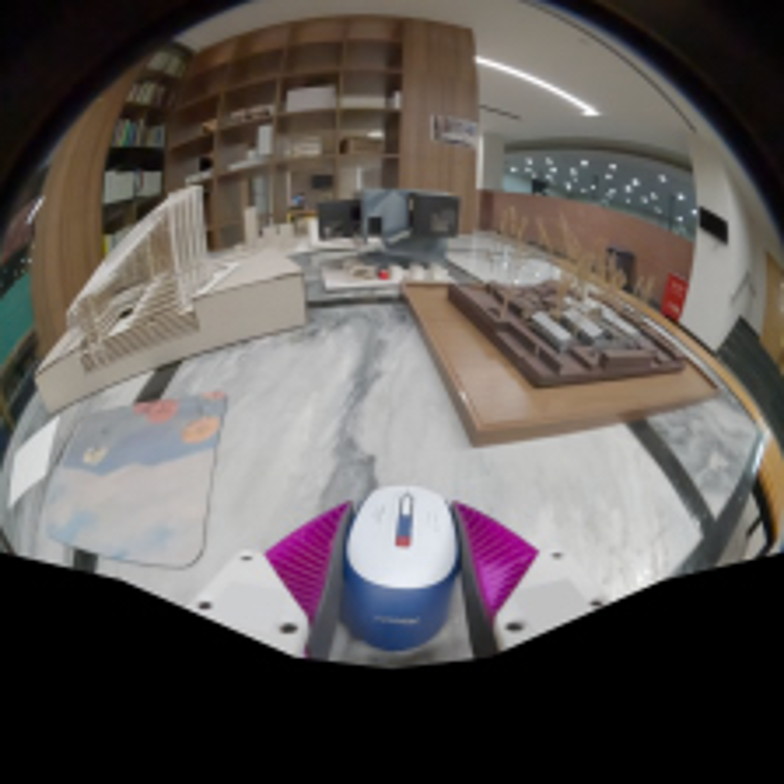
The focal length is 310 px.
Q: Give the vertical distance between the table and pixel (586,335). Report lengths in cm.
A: roughly 4.6 cm
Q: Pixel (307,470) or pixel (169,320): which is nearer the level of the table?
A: pixel (307,470)
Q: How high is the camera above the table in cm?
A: roughly 18.8 cm
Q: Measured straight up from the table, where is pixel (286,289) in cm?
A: roughly 6.5 cm
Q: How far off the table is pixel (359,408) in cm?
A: roughly 0.0 cm
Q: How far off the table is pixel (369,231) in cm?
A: roughly 11.4 cm
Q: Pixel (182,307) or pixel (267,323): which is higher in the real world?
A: pixel (182,307)
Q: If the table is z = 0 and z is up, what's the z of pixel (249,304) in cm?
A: roughly 5.4 cm
